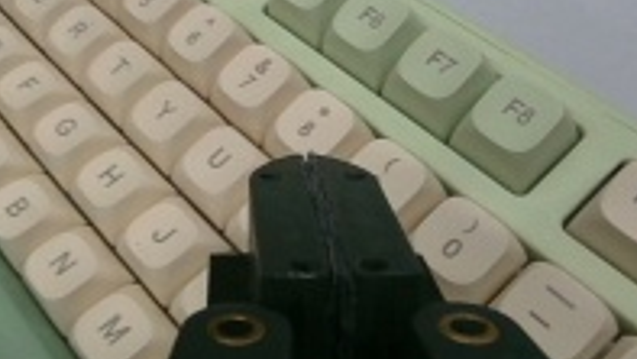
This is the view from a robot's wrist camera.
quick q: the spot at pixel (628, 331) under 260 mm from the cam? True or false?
True
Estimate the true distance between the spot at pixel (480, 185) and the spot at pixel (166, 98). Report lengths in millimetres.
Around 70 mm
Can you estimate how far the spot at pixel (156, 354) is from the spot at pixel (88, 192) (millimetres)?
Around 40 mm
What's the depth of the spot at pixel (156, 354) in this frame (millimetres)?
Around 128 mm
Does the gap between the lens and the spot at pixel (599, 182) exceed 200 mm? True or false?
False
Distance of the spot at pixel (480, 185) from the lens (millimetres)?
Around 141 mm
